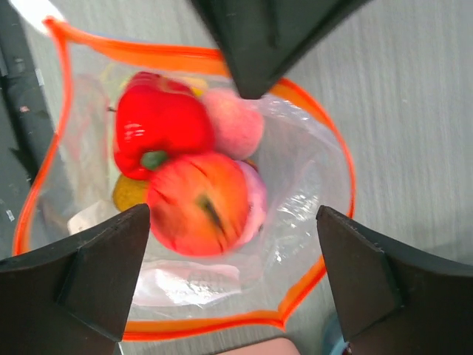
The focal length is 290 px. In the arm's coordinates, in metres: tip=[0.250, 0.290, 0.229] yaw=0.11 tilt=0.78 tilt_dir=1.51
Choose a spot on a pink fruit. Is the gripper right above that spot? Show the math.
Pink fruit: at (233, 122)
Spot straight below the gripper: (229, 208)
Gap right in the picture ≈ 0.016 m
Gap up in the picture ≈ 0.054 m
Picture right, in the arm's axes = (cos(yaw), sin(yaw)) = (cos(0.11), sin(0.11)) = (0.994, 0.110)
Picture up, in the arm's axes = (-sin(yaw), cos(yaw)) = (-0.110, 0.994)
Move = gap right · picture right + gap up · picture up = 0.016 · (0.994, 0.110) + 0.054 · (-0.110, 0.994) = (0.010, 0.055) m
Goal = tip + move = (0.250, 0.290) + (0.010, 0.055) = (0.260, 0.345) m
Distance to move = √(0.010² + 0.055²) = 0.056 m
Lined up (within 0.02 m)? 0.056 ≥ 0.02, so no
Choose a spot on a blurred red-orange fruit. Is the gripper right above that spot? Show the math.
Blurred red-orange fruit: at (196, 203)
Spot straight below the gripper: (229, 208)
Gap right in the picture ≈ -0.018 m
Gap up in the picture ≈ 0.003 m
Picture right, in the arm's axes = (cos(yaw), sin(yaw)) = (cos(0.11), sin(0.11)) = (0.994, 0.110)
Picture up, in the arm's axes = (-sin(yaw), cos(yaw)) = (-0.110, 0.994)
Move = gap right · picture right + gap up · picture up = -0.018 · (0.994, 0.110) + 0.003 · (-0.110, 0.994) = (-0.018, 0.001) m
Goal = tip + move = (0.250, 0.290) + (-0.018, 0.001) = (0.232, 0.291) m
Distance to move = √((-0.018)² + 0.001²) = 0.018 m
Lined up (within 0.02 m)? 0.018 < 0.02, so yes
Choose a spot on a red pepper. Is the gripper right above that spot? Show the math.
Red pepper: at (159, 122)
Spot straight below the gripper: (229, 208)
Gap right in the picture ≈ -0.040 m
Gap up in the picture ≈ 0.048 m
Picture right, in the arm's axes = (cos(yaw), sin(yaw)) = (cos(0.11), sin(0.11)) = (0.994, 0.110)
Picture up, in the arm's axes = (-sin(yaw), cos(yaw)) = (-0.110, 0.994)
Move = gap right · picture right + gap up · picture up = -0.040 · (0.994, 0.110) + 0.048 · (-0.110, 0.994) = (-0.045, 0.043) m
Goal = tip + move = (0.250, 0.290) + (-0.045, 0.043) = (0.205, 0.333) m
Distance to move = √((-0.045)² + 0.043²) = 0.062 m
Lined up (within 0.02 m)? 0.062 ≥ 0.02, so no
